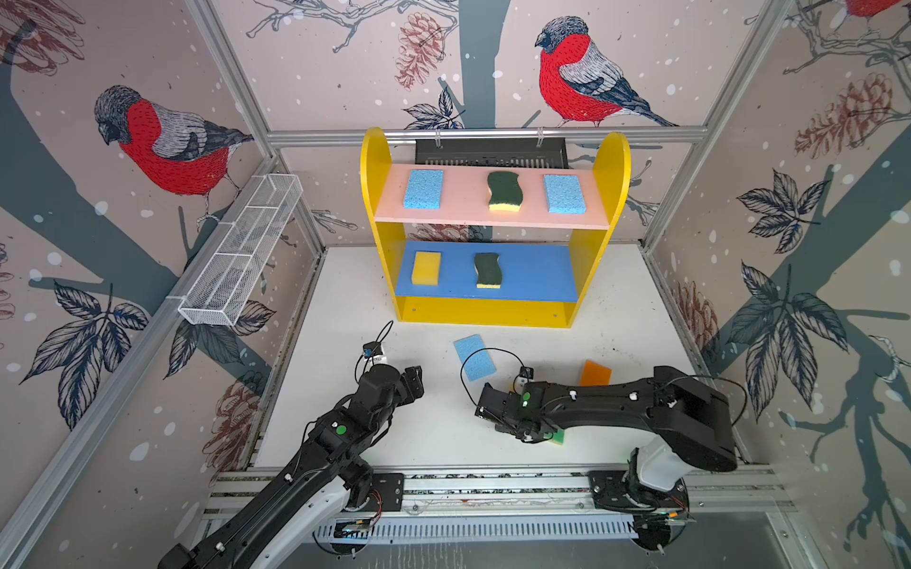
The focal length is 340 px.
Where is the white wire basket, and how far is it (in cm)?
(223, 288), 72.0 cm
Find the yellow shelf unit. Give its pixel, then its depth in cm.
(462, 243), 126.0 cm
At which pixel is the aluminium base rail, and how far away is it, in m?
(714, 491), 0.757 m
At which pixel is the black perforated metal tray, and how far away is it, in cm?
(451, 151), 95.8 cm
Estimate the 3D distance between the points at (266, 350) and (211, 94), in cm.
64.9
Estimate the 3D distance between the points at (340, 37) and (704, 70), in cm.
87.7
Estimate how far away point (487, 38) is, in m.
0.805
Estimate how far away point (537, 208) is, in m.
0.738
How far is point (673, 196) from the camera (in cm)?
109.8
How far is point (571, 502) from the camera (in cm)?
73.5
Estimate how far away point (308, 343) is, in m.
0.998
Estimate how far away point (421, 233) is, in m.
1.249
